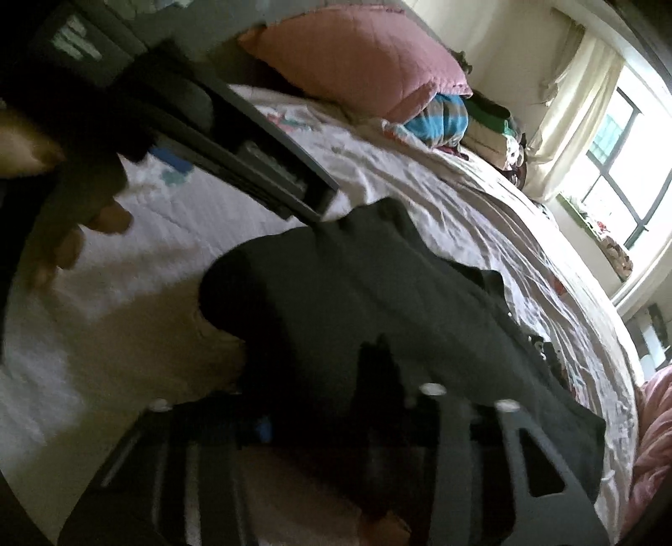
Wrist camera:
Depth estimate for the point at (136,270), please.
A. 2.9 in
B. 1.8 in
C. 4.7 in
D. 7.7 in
C. 4.7 in
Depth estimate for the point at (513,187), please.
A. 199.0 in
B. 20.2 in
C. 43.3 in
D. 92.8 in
C. 43.3 in
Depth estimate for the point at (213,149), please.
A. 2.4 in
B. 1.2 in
A. 2.4 in
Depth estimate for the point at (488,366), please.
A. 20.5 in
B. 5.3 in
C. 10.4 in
B. 5.3 in
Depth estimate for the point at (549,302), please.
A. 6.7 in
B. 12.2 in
B. 12.2 in
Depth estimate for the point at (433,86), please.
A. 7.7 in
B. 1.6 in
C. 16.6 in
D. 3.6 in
C. 16.6 in
